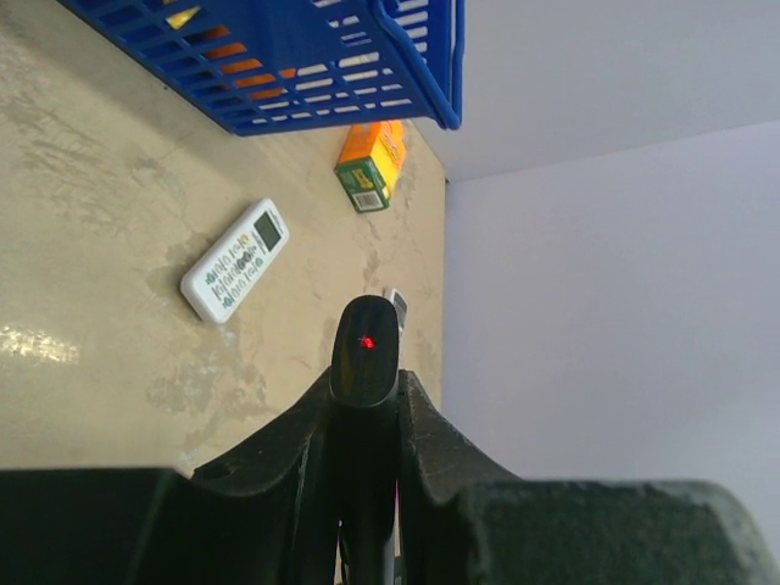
(1) Quick check: width of the white screen remote near (228, 271), in centimetres? A rough figure will do. Reply in plain English.
Solution: The white screen remote near (228, 271) measures 5 cm across.
